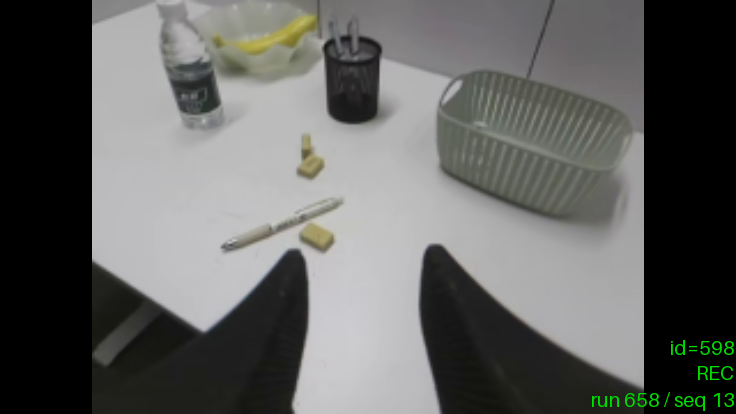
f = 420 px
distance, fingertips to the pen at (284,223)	0.357m
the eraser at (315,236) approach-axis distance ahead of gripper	0.290m
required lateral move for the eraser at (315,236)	Left
